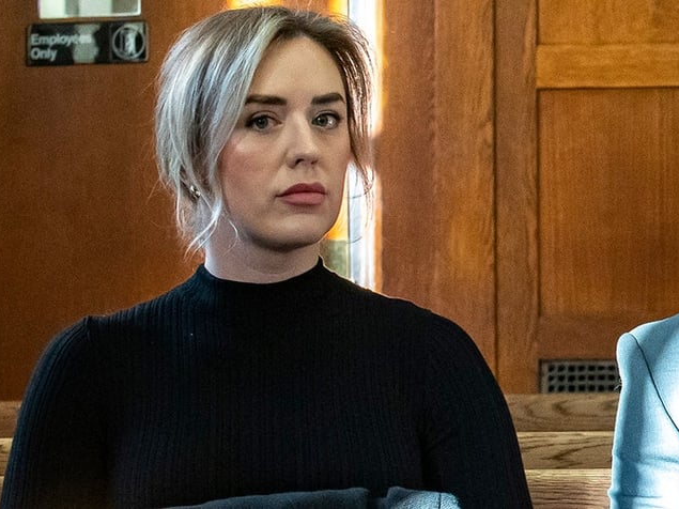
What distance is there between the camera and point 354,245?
615 cm

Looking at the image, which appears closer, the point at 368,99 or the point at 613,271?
the point at 368,99

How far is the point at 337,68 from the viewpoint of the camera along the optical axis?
323 centimetres

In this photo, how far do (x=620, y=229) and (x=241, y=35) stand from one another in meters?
2.94

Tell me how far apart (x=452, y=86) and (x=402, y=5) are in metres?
0.23

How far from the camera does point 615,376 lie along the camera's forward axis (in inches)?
232

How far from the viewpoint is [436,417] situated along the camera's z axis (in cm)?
304

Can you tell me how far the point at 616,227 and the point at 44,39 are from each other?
147cm

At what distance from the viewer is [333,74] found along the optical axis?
3170 mm

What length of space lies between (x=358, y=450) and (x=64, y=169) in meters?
3.26

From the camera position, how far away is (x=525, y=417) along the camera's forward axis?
491cm

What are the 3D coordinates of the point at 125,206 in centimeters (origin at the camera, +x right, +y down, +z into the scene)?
(-53, -12, 613)

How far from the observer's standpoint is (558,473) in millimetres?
3455

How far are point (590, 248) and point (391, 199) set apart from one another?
1.64 ft

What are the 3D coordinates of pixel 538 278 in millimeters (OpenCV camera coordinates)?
(479, 58, 5942)

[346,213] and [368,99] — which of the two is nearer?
[368,99]

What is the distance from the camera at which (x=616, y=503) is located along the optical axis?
2.93 m

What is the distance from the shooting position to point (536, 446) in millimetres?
4219

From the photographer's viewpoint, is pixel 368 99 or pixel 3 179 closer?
pixel 368 99

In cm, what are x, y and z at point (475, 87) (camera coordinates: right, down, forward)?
(33, -40, 595)

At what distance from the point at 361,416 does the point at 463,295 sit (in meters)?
2.98
